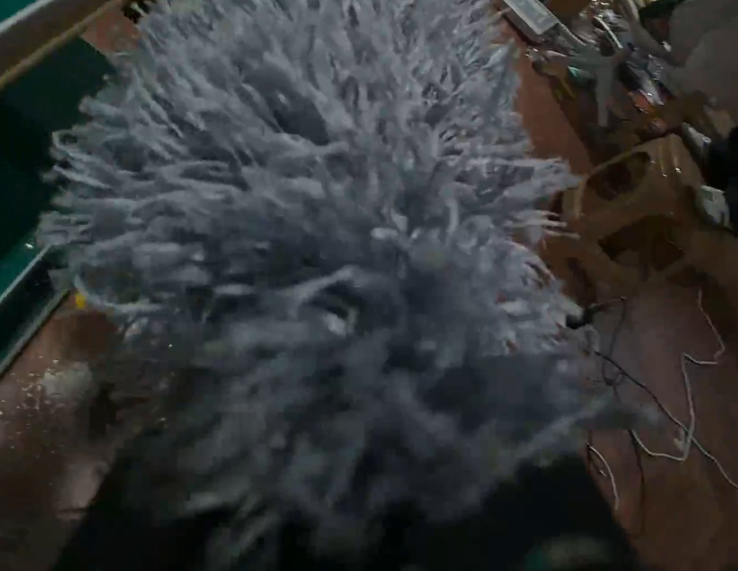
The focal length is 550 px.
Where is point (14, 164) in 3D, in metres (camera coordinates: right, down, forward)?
(-0.311, -0.098, 0.438)

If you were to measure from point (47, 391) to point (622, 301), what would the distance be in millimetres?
1699

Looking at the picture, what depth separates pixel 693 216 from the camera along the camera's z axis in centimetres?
141.7

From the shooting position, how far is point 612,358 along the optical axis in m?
1.67

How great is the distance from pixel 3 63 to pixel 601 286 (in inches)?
69.40

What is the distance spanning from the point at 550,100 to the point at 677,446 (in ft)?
4.48

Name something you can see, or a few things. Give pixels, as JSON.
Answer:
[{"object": "fluffy grey duster", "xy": [331, 177]}]

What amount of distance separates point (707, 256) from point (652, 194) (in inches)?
12.02

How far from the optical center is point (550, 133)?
2017mm

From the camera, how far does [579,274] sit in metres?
1.71

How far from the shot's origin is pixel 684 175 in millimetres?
1394

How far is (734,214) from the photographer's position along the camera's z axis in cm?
135.2

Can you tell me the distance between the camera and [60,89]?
1.592 feet

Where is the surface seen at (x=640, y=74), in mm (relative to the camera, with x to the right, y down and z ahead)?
(1555, -1160, 2849)

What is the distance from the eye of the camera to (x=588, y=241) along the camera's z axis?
1.61 m
